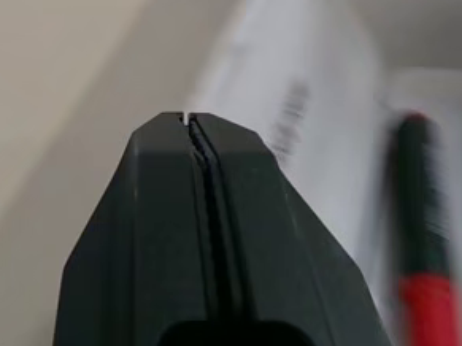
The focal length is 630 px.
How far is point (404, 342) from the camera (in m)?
0.204
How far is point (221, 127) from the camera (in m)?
0.085
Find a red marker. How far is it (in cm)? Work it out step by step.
Pixel: (427, 289)
Opposite edges: (399, 252), (446, 245)
Span in pixels = √((446 - 399)² + (252 - 245)²) = 48 px
Physical span ≈ 1.7 cm
Depth = focal length × physical span / span in pixels = 630 × 1.7 / 48 = 22.3 cm
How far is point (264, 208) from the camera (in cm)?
6.8
